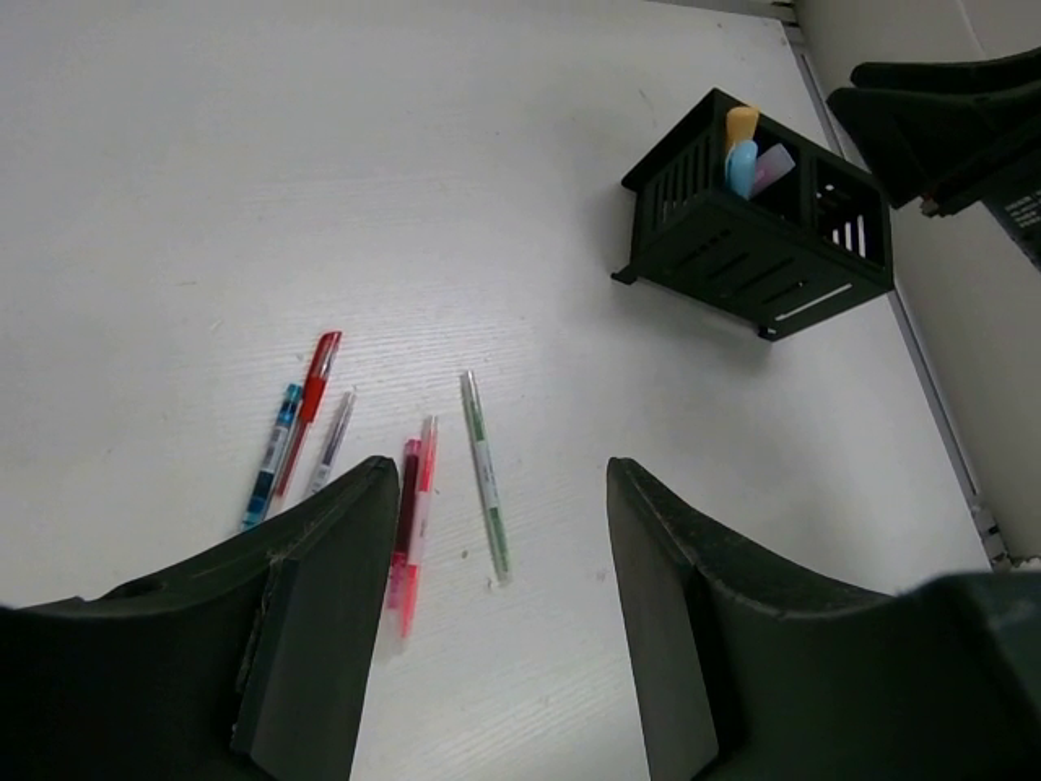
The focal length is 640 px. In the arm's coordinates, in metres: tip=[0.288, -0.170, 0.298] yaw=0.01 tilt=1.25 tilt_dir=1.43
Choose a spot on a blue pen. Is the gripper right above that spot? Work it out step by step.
Blue pen: pixel (287, 414)
Where the gripper would land: (327, 559)
Offset right in the image ≈ -0.034 m
Offset up in the image ≈ 0.087 m
Image right, in the arm's axes = (cos(yaw), sin(yaw)) = (cos(0.01), sin(0.01)) = (1.000, 0.010)
Image up, in the arm's axes = (-sin(yaw), cos(yaw)) = (-0.010, 1.000)
Move = offset right × image right + offset up × image up = -0.034 × (1.000, 0.010) + 0.087 × (-0.010, 1.000) = (-0.035, 0.087) m
New position = tip + move = (0.288, -0.170) + (-0.035, 0.087) = (0.253, -0.083) m
Length of the move = √((-0.035)² + 0.087²) = 0.094 m
Lined up (within 0.02 m)? 0.094 ≥ 0.02, so no
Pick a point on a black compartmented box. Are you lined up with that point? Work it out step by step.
Black compartmented box: pixel (786, 259)
Where the gripper would land: (327, 559)
Offset right in the image ≈ 0.303 m
Offset up in the image ≈ 0.223 m
Image right, in the arm's axes = (cos(yaw), sin(yaw)) = (cos(0.01), sin(0.01)) = (1.000, 0.010)
Image up, in the arm's axes = (-sin(yaw), cos(yaw)) = (-0.010, 1.000)
Move = offset right × image right + offset up × image up = 0.303 × (1.000, 0.010) + 0.223 × (-0.010, 1.000) = (0.301, 0.226) m
New position = tip + move = (0.288, -0.170) + (0.301, 0.226) = (0.589, 0.056) m
Length of the move = √(0.301² + 0.226²) = 0.376 m
Lined up (within 0.02 m)? 0.376 ≥ 0.02, so no
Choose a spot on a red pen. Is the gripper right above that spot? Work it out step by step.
Red pen: pixel (327, 349)
Where the gripper would land: (327, 559)
Offset right in the image ≈ -0.014 m
Offset up in the image ≈ 0.135 m
Image right, in the arm's axes = (cos(yaw), sin(yaw)) = (cos(0.01), sin(0.01)) = (1.000, 0.010)
Image up, in the arm's axes = (-sin(yaw), cos(yaw)) = (-0.010, 1.000)
Move = offset right × image right + offset up × image up = -0.014 × (1.000, 0.010) + 0.135 × (-0.010, 1.000) = (-0.015, 0.135) m
New position = tip + move = (0.288, -0.170) + (-0.015, 0.135) = (0.273, -0.035) m
Length of the move = √((-0.015)² + 0.135²) = 0.136 m
Lined up (within 0.02 m)? 0.136 ≥ 0.02, so no
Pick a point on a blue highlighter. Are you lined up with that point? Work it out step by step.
Blue highlighter: pixel (742, 158)
Where the gripper would land: (327, 559)
Offset right in the image ≈ 0.246 m
Offset up in the image ≈ 0.279 m
Image right, in the arm's axes = (cos(yaw), sin(yaw)) = (cos(0.01), sin(0.01)) = (1.000, 0.010)
Image up, in the arm's axes = (-sin(yaw), cos(yaw)) = (-0.010, 1.000)
Move = offset right × image right + offset up × image up = 0.246 × (1.000, 0.010) + 0.279 × (-0.010, 1.000) = (0.243, 0.281) m
New position = tip + move = (0.288, -0.170) + (0.243, 0.281) = (0.531, 0.111) m
Length of the move = √(0.243² + 0.281²) = 0.371 m
Lined up (within 0.02 m)? 0.371 ≥ 0.02, so no
